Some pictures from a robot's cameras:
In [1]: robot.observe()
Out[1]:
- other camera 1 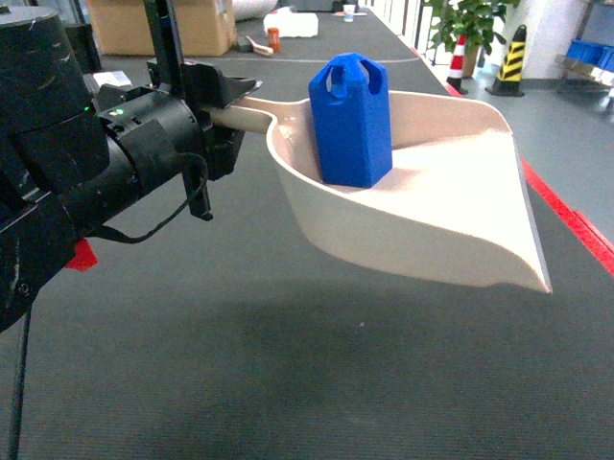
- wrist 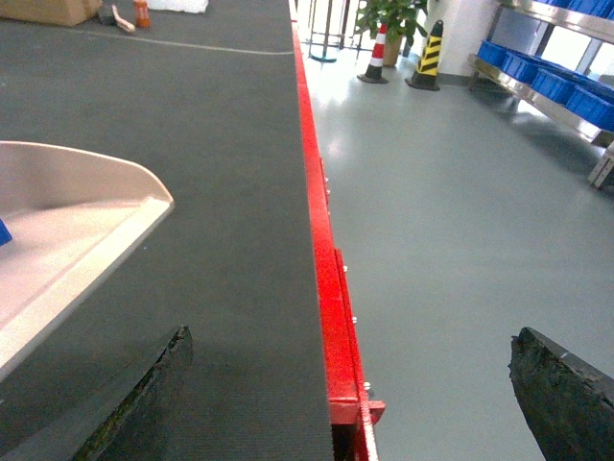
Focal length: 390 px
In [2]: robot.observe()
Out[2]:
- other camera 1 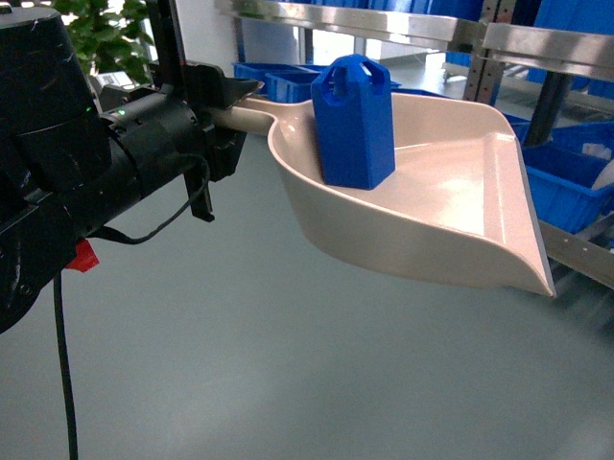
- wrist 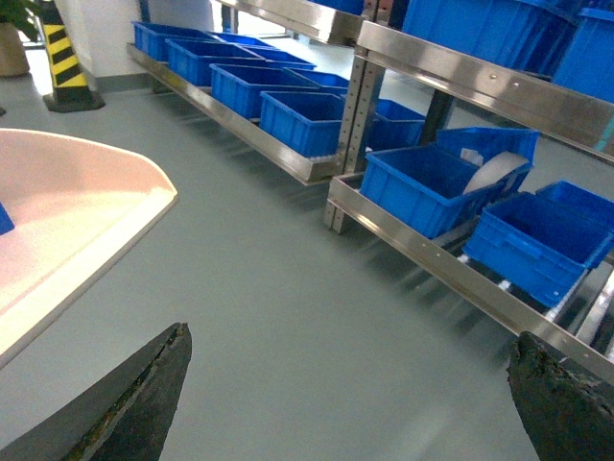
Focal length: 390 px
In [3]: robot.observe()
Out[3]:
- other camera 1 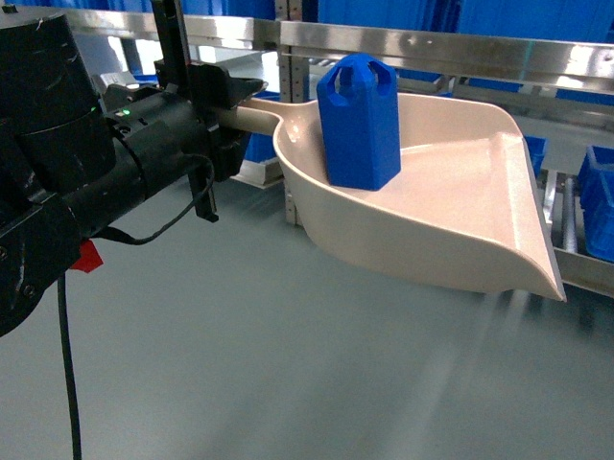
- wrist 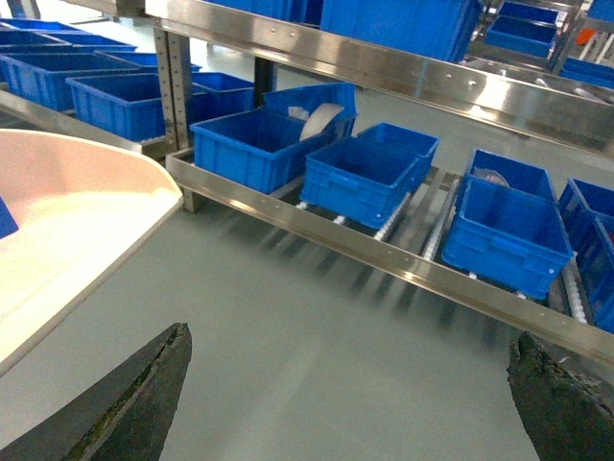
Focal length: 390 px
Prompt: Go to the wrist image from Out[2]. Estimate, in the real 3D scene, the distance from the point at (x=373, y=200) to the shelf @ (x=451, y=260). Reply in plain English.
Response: The distance is about 14.3 in.

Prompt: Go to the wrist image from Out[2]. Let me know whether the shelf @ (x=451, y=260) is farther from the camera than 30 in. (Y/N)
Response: Y

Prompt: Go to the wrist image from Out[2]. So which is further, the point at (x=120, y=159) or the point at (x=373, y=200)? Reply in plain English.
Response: The point at (x=373, y=200), by depth.

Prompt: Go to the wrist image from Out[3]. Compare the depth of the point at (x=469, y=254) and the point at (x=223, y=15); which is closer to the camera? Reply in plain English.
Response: That's the point at (x=223, y=15).

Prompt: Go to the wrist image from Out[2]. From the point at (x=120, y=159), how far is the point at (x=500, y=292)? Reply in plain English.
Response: Straight line: 42.1 in.

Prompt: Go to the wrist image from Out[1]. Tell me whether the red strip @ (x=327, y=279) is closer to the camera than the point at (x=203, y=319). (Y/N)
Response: N

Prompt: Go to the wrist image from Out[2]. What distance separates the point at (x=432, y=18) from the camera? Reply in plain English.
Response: 40.0 in from the camera.

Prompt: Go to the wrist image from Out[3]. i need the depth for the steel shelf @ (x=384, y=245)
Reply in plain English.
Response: It's about 46.6 in away.

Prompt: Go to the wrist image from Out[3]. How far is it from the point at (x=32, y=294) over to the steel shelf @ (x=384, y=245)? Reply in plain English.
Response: I'd say 41.1 in.

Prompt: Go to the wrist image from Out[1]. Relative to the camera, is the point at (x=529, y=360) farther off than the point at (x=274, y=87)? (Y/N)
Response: N

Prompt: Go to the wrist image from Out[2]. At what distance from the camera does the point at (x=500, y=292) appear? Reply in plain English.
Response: Roughly 42.9 in.

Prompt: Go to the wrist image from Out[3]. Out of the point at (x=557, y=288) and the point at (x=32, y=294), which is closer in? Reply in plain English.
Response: The point at (x=32, y=294), it seems.

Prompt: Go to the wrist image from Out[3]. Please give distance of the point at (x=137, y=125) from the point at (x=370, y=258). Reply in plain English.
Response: Roughly 41.3 in.

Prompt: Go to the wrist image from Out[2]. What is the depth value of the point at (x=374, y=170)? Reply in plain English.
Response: The camera is 53.6 in from the point at (x=374, y=170).

